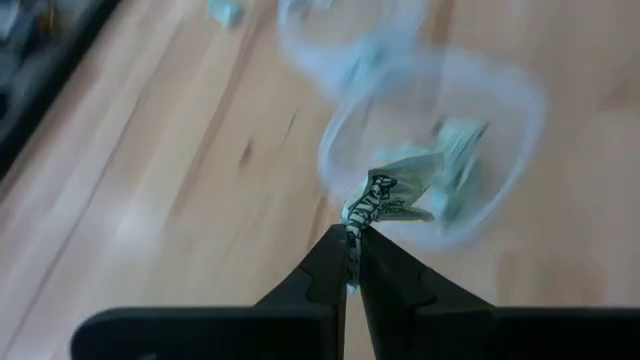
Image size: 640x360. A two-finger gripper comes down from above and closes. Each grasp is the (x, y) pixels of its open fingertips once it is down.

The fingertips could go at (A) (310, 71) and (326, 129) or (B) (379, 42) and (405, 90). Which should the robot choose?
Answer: B

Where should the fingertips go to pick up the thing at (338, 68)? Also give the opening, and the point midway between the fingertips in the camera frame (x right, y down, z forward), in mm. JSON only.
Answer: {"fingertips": [[335, 112], [421, 36]], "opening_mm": 76, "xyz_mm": [36, -70, 206]}

